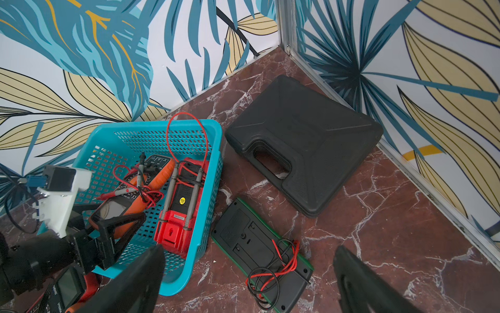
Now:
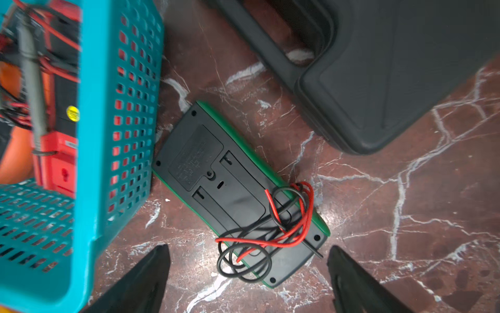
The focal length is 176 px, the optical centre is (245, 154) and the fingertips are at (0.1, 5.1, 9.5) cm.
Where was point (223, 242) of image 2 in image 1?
[251, 279]
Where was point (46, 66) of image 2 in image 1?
[179, 180]
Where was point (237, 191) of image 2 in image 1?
[258, 244]
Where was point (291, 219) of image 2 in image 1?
[289, 259]
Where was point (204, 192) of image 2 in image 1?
[239, 247]
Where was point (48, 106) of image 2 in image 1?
[172, 197]
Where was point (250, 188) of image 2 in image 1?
[265, 242]
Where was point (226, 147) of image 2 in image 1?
[251, 219]
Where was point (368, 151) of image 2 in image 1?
[314, 212]
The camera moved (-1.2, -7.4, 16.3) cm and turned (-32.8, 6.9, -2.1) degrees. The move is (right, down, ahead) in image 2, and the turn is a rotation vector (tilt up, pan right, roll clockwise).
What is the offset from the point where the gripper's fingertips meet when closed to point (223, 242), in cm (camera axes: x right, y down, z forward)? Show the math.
In image 1: (251, 279)
Lens distortion: small
Corrected for the turn = (251, 279) rotated by (32.8, -6.9, 2.1) degrees = (228, 162)
Shift in y = 162 - 242 = -80 px
Pixels from centre = 162 - 154 = 8 px
Depth = (focal length * move down - pixels from centre * move ahead) / shift = (176 * (-7.4) - 8 * 16.3) / (-80) = (-1302.4 - 130.4) / (-80) = -1432.8 / (-80) = 17.9 cm
Right of the camera ≈ -2.2 cm
Down from the camera ≈ 8.4 cm
Offset = (right, down, depth) - fingertips = (-2.2, 8.4, 17.9) - (0.1, 5.1, 9.5) = (-2.3, 3.3, 8.4) cm
Would closing now pinch that exact spot? no
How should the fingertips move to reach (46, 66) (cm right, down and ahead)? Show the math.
In image 1: (179, 180)
Lens distortion: small
Corrected for the turn = (179, 180) rotated by (32.8, -6.9, 2.1) degrees = (146, 69)
Shift in x = 146 - 46 = 100 px
Pixels from centre = 146 - 245 = -99 px
Depth = (focal length * move right - pixels from centre * move ahead) / shift = (176 * (-1.2) - (-99) * 16.3) / 100 = (-211.2 - (-1613.7)) / 100 = 1402.5 / 100 = 14.0 cm
Right of the camera ≈ -15.9 cm
Down from the camera ≈ -6.5 cm
Offset = (right, down, depth) - fingertips = (-15.9, -6.5, 14.0) - (0.1, 5.1, 9.5) = (-16.0, -11.6, 4.5) cm
Would closing now pinch that exact spot? no
